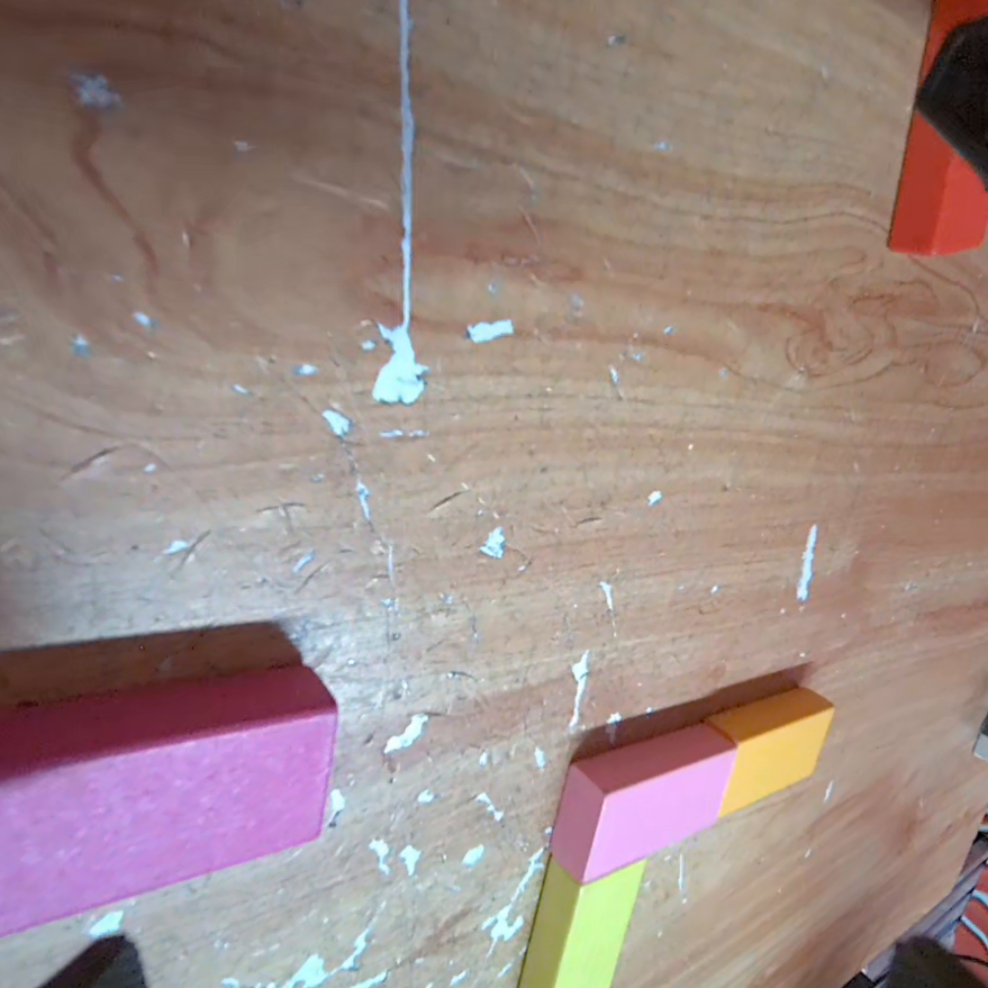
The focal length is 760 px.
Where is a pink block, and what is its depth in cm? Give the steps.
Position in the image: (98, 800)
Edges: (107, 696), (140, 894)
Size in the image = sqrt((140 - 107)^2 + (894 - 696)^2) = 201 px
Actual size: about 3.1 cm
Depth = focal length * actual size / size in the image = 760 * 3.1 / 201 = 11.7 cm
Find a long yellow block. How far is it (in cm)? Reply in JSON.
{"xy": [578, 931], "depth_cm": 21.9}
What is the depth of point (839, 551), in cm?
26.5
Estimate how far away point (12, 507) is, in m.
0.106
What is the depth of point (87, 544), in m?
0.113
